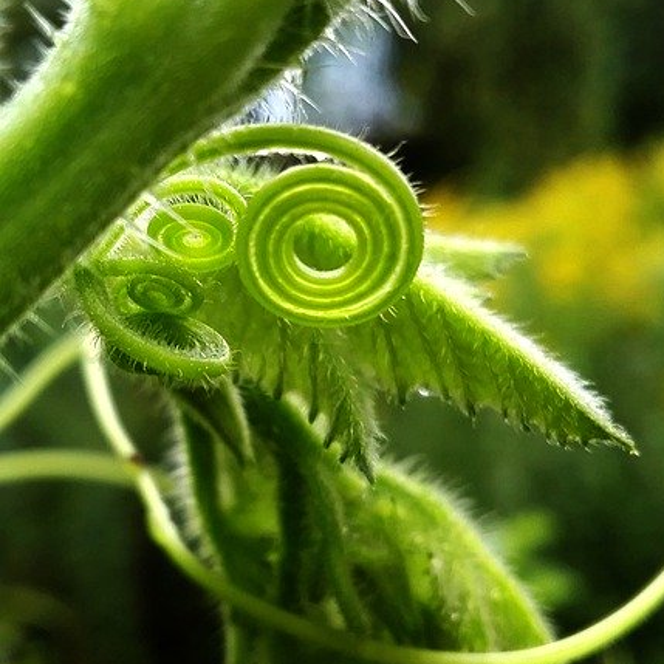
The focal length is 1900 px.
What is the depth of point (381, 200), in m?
0.112
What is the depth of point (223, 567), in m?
0.135
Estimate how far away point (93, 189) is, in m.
0.094
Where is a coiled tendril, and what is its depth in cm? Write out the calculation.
Position in the image: (259, 234)
Edges: (85, 308), (410, 191)
Size in the image = sqrt((410 - 85)^2 + (308 - 191)^2) = 345 px
Real size ≈ 2.1 cm
Depth = focal length * real size / size in the image = 1900 * 2.1 / 345 = 11.6 cm
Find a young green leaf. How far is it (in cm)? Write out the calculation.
Position in the image: (479, 362)
Edges: (379, 319), (630, 440)
Size in the image = sqrt((630 - 379)^2 + (440 - 319)^2) = 279 px
Real size ≈ 1.7 cm
Depth = focal length * real size / size in the image = 1900 * 1.7 / 279 = 11.6 cm
